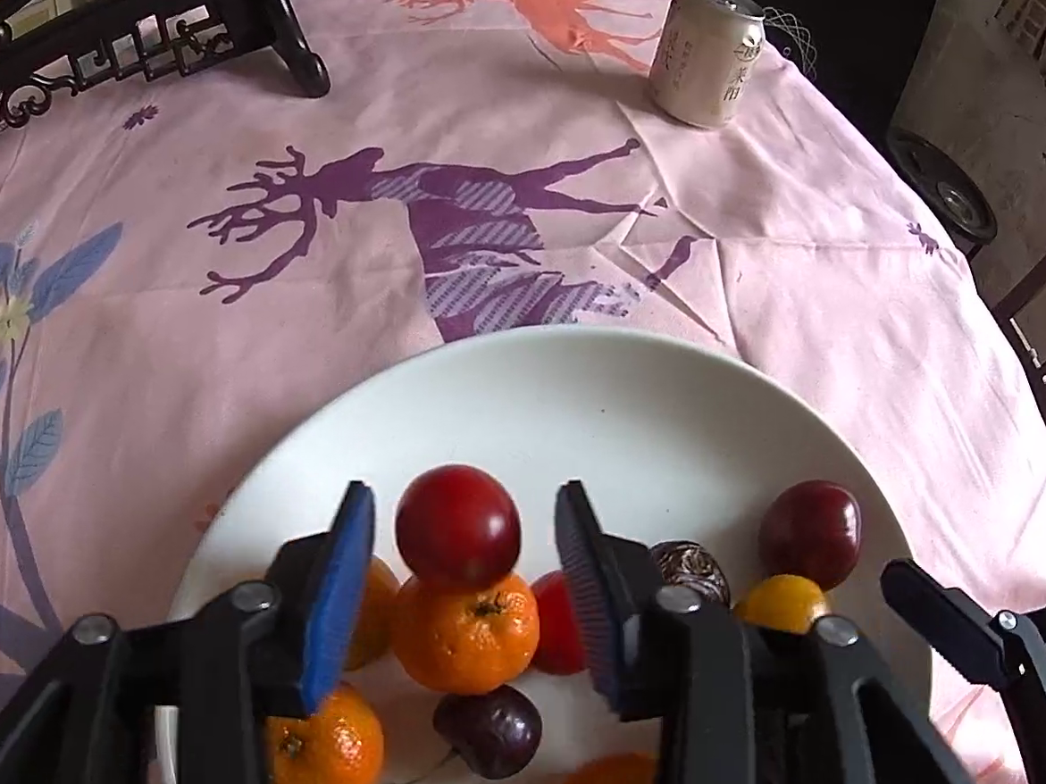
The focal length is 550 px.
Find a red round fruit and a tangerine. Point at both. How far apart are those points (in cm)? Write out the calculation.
Red round fruit: at (459, 539), depth ~ 10.8 cm
Tangerine: at (468, 633), depth ~ 11.8 cm
Offset in the image plane ~ 2.8 cm
Depth offset = 11.8 - 10.8 = 1.0 cm
Straight-line distance = sqrt(offset in the image plane**2 + depth offset**2) = sqrt(2.8**2 + 1.0**2) = 3.0 cm
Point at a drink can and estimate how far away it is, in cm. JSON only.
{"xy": [709, 57], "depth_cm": 27.2}
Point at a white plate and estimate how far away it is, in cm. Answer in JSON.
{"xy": [642, 396], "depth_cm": 18.3}
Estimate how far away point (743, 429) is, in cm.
17.7
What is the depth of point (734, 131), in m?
0.313
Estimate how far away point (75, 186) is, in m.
0.262
